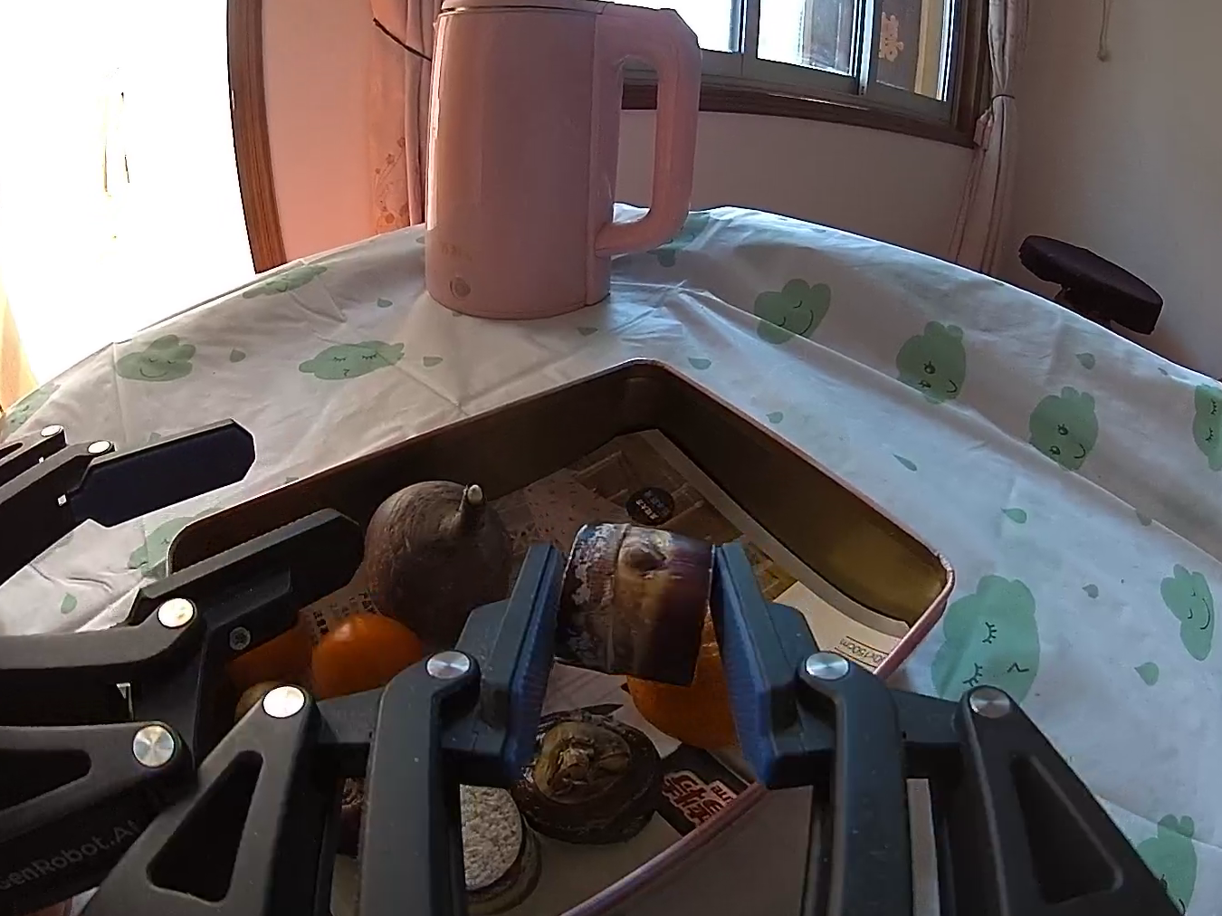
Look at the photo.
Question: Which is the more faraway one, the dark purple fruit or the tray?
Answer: Farther: the tray

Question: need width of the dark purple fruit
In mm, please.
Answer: 28 mm

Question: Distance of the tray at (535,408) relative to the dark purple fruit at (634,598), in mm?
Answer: Looks like 112 mm.

